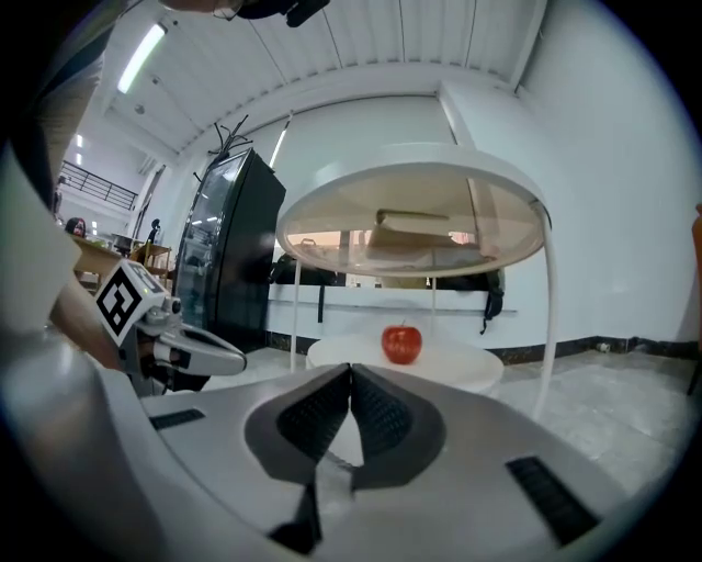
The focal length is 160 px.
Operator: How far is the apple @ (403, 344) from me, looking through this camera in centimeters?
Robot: 28.1
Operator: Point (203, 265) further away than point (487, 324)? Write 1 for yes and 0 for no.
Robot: 0
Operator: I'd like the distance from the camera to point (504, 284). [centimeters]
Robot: 69.3
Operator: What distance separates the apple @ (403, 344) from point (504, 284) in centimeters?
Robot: 81.7
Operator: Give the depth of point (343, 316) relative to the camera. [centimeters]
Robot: 86.1
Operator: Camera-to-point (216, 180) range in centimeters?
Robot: 67.8
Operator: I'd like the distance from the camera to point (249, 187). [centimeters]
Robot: 72.2
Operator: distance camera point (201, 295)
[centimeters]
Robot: 58.1
